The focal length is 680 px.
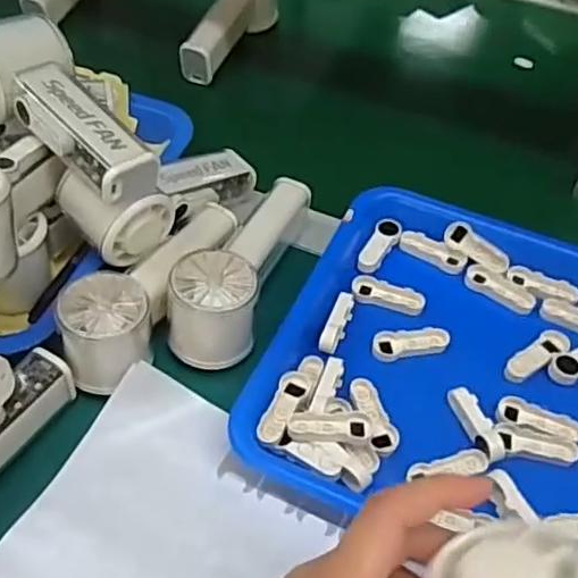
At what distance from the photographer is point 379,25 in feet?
3.437

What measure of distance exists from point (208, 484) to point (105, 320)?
115 millimetres

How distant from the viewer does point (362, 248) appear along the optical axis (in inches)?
19.86

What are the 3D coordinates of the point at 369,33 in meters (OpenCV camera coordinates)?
(0.120, -0.384, 1.061)

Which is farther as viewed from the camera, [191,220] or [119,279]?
[191,220]

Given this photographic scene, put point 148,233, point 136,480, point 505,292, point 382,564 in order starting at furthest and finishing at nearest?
1. point 505,292
2. point 148,233
3. point 136,480
4. point 382,564

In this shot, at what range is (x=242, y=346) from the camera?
45.0 centimetres

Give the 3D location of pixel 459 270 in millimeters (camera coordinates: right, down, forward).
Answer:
(123, -12, 503)

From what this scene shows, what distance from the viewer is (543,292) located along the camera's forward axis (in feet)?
1.606

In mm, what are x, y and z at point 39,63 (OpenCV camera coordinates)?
(-157, -141, 427)

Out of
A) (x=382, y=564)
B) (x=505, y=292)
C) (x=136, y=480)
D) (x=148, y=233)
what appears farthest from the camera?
(x=505, y=292)

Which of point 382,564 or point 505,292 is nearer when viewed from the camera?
point 382,564

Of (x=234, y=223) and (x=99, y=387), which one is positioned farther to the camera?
(x=234, y=223)

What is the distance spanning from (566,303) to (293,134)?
0.736 m

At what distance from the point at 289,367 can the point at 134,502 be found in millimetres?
125

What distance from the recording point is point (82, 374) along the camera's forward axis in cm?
41.5

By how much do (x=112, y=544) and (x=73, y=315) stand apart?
0.134m

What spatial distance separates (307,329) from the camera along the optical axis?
1.477 feet

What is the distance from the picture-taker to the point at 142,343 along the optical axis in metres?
0.420

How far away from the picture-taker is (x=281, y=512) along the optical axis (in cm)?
38.7

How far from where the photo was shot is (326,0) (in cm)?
104.2

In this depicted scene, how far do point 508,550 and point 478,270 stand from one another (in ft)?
0.921

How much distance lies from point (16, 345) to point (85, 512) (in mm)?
109
